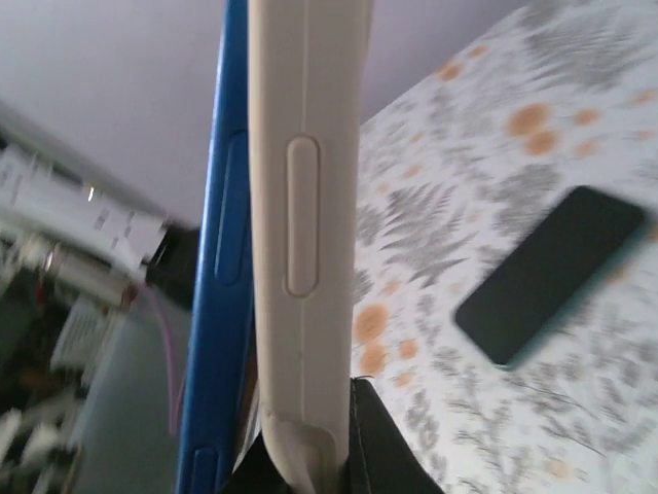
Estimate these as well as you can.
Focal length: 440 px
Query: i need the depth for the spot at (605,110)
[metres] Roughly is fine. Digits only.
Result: 0.38
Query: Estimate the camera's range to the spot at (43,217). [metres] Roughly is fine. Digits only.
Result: 0.46
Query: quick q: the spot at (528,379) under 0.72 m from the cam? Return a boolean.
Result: True
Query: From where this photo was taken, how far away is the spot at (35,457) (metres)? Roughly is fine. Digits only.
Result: 0.80
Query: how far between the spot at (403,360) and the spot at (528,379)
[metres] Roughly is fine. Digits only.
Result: 0.11
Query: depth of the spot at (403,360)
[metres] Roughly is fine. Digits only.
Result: 0.38
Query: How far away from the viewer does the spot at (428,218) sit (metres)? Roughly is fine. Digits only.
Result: 0.45
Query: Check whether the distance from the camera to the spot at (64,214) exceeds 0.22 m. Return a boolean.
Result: True
